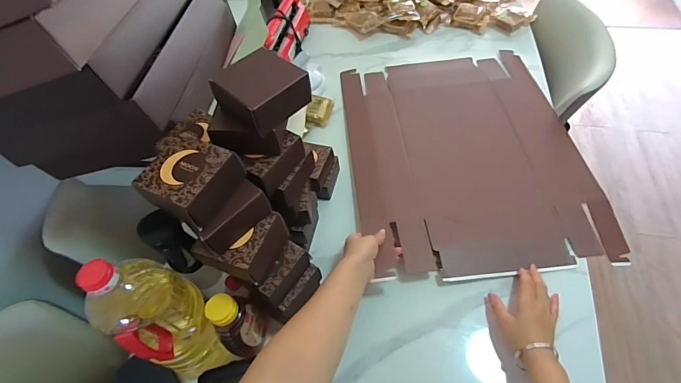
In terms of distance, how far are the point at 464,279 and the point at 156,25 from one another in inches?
25.66

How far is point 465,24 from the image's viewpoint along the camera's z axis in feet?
3.374

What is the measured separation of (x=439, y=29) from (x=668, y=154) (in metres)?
1.296

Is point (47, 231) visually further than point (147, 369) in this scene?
Yes

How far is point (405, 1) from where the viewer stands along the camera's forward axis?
3.519 ft

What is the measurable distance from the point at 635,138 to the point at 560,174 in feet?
4.301

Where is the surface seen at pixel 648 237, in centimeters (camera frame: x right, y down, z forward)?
(120.0, 18.0, 137.5)

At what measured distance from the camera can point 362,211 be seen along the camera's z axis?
71.3 cm

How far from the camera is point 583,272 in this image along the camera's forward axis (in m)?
0.611

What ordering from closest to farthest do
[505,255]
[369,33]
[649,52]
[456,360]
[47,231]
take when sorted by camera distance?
[456,360] → [505,255] → [47,231] → [369,33] → [649,52]

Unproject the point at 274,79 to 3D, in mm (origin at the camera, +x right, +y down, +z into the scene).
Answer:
(-79, -135, 438)

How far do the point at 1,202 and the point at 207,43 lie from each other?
0.445 m

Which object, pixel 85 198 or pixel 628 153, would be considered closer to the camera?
pixel 85 198

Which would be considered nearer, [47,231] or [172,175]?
[172,175]

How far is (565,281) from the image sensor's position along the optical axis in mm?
611

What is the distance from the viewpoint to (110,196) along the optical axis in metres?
0.795

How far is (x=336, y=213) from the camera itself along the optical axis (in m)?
0.763

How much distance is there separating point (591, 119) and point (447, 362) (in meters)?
1.783

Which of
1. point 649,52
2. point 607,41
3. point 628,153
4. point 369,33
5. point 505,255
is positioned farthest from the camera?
point 649,52

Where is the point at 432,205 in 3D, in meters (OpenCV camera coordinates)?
(0.180, 0.027, 0.699)

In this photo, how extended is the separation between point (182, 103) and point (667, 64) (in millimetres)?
2219

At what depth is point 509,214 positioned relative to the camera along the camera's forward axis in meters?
0.685

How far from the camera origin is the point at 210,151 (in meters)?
0.439
